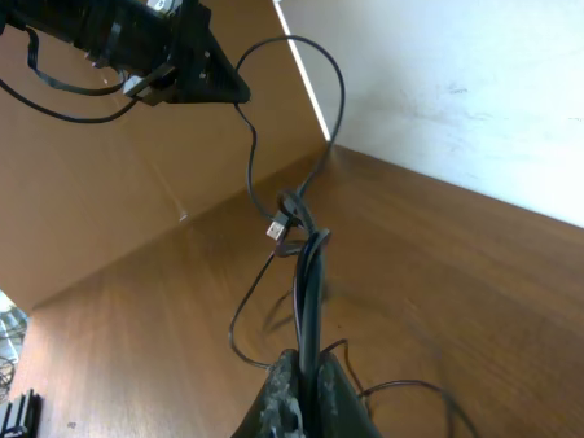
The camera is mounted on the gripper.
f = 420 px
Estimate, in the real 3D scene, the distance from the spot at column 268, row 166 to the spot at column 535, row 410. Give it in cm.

~81.2 centimetres

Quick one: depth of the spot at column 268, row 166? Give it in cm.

~106.2 centimetres

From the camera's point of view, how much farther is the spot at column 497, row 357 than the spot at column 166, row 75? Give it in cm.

~5.6 centimetres

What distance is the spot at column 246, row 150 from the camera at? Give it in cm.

~102.6 centimetres

